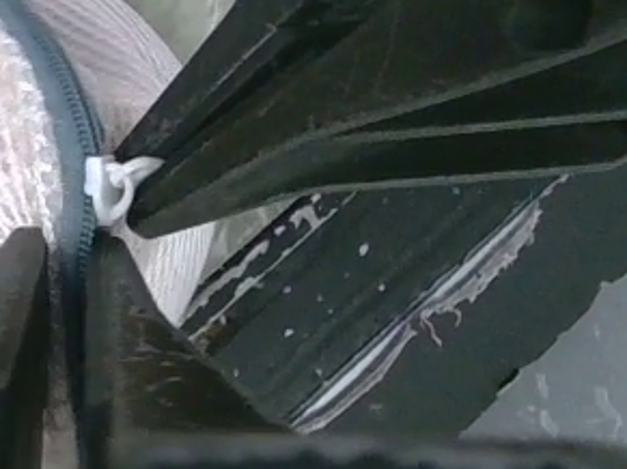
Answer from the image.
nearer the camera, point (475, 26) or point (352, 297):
Point (475, 26)
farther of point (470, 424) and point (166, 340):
Point (470, 424)
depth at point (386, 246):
36.0 centimetres
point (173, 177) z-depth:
13.5 centimetres
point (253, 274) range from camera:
34.0 centimetres
